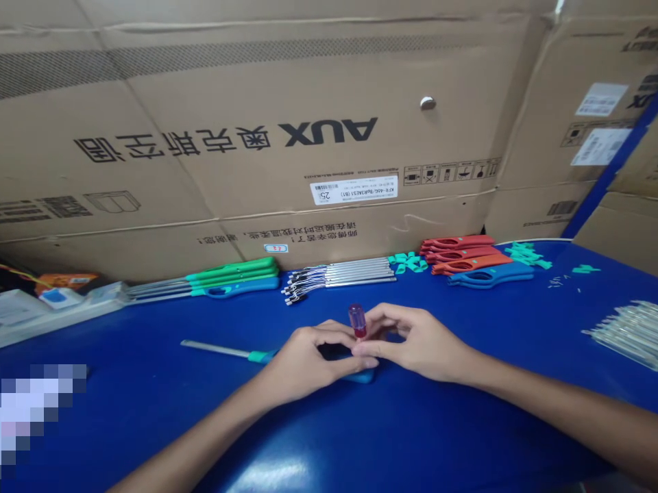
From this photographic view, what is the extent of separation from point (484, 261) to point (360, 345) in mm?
314

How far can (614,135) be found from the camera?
0.310 metres

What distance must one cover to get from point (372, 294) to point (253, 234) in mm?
262

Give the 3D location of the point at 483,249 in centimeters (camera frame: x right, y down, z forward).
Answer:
(31.9, 0.9, 40.9)

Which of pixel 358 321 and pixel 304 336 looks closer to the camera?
pixel 358 321

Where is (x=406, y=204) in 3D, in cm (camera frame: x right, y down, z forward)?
(14.4, -10.3, 38.4)

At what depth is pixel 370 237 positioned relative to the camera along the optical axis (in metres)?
0.441

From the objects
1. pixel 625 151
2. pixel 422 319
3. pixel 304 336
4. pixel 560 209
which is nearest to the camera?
pixel 422 319

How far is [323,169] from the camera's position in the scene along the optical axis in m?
0.340

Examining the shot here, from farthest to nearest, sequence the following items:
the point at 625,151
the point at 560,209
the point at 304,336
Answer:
1. the point at 560,209
2. the point at 625,151
3. the point at 304,336

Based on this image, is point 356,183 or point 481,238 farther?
point 481,238

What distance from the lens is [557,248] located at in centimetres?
40.8

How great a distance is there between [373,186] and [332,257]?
213 millimetres

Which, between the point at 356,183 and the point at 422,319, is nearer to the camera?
the point at 422,319

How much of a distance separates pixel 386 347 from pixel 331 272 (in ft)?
0.827

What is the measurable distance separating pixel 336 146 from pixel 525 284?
0.431m

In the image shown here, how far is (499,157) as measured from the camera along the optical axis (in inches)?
13.17

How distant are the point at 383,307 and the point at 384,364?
103mm

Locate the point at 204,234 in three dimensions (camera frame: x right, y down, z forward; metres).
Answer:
(-0.217, -0.028, 0.433)

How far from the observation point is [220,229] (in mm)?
425

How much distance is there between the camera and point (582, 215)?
0.402 m

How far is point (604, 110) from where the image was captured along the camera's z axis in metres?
0.287

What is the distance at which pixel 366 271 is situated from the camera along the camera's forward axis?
0.434 meters
